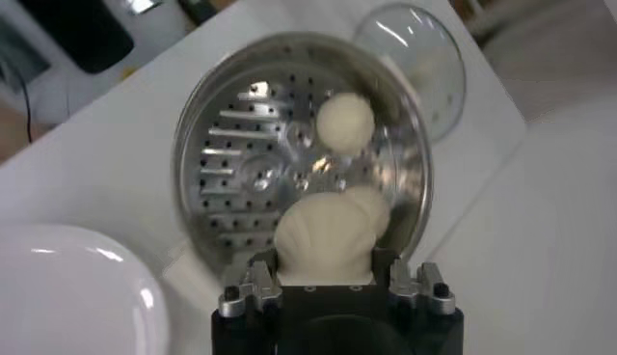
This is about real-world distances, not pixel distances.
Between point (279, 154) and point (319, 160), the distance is 5.4 cm.
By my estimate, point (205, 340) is 49.1 cm from the camera.
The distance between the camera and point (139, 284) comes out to 45.0 cm.
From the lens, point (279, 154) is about 39.7 cm away.
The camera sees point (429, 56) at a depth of 62.3 cm.
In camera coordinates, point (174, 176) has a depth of 32.4 cm.
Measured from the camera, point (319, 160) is 41.3 cm away.
